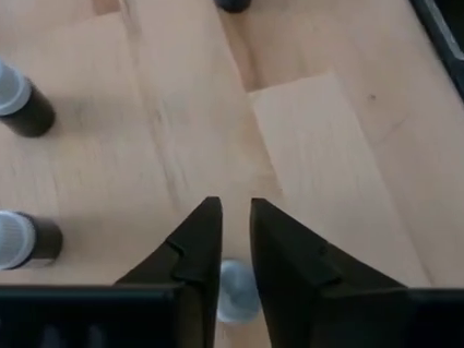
the small bottle at column 6, row 95 L/R of the jaws = left
Up/down (gripper camera) from the gripper's centerline to the small bottle at column 6, row 95 = up
fingertip plane to the small bottle at column 6, row 95 (cm) = 2.0
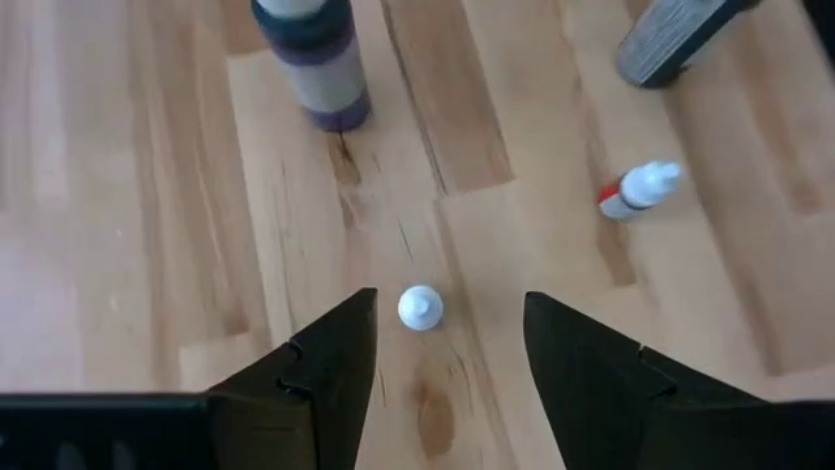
the blue-capped bottle at column 305, row 25 L/R of the jaws = left
Up/down (gripper camera) from the gripper's centerline to the blue-capped bottle at column 305, row 25 = up
fingertip plane to the blue-capped bottle at column 305, row 25 (cm) = 6.1
